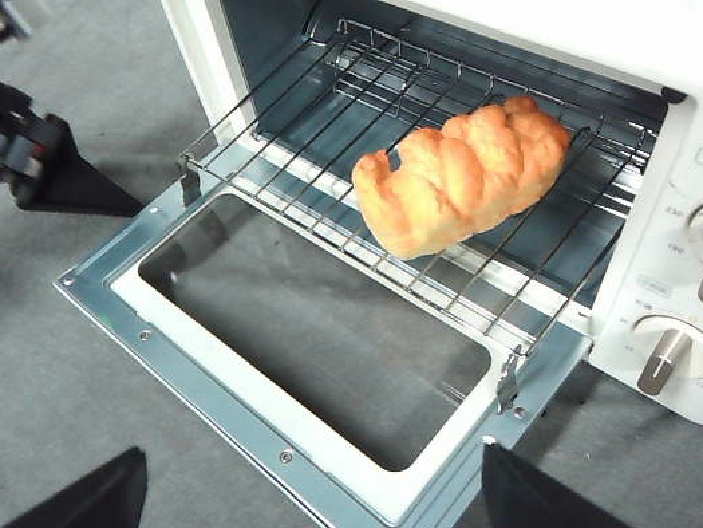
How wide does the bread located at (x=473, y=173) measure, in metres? Roughly 0.055 metres
